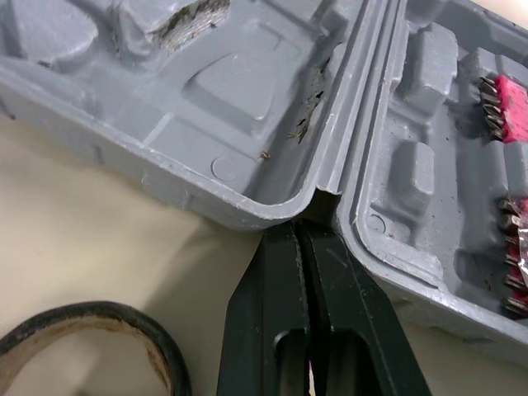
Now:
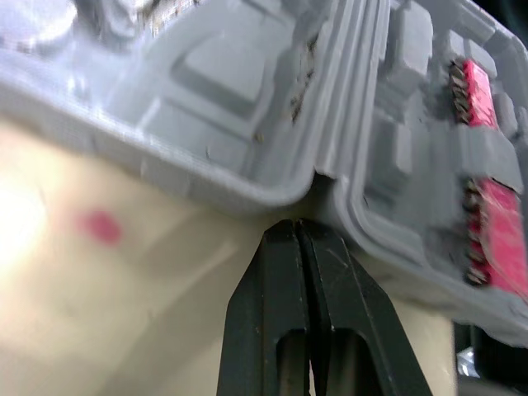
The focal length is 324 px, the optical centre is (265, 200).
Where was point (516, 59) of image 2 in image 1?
out of view
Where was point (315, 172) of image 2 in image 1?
moved
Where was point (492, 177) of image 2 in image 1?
out of view
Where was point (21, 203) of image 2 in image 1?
out of view
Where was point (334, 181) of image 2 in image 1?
moved
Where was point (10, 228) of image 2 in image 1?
out of view
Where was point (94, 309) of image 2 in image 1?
out of view
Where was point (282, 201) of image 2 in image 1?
moved
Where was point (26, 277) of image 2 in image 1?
out of view
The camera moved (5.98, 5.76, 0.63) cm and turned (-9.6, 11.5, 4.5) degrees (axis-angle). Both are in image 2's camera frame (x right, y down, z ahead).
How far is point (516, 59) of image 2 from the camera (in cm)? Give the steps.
Same point in image 1: out of view, so can't triangulate
Depth by eye ≈ 18.9 cm
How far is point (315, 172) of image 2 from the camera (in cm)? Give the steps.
Same point in image 1: it moved, so can't triangulate
Depth by eye ≈ 9.0 cm
